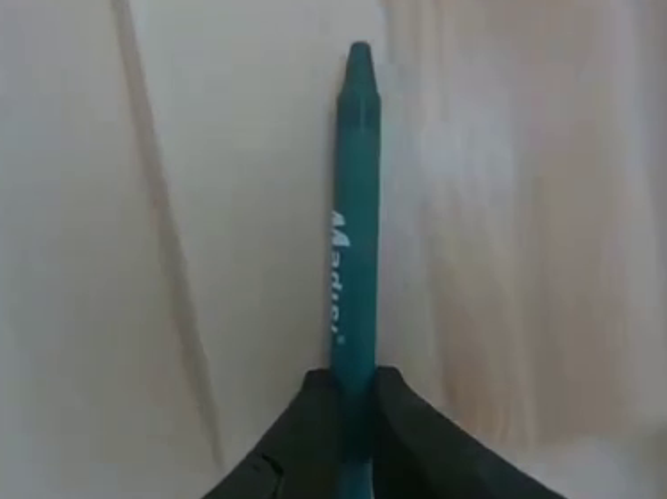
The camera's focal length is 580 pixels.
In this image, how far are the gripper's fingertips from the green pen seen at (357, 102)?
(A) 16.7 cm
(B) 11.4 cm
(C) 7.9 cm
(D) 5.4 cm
(D) 5.4 cm
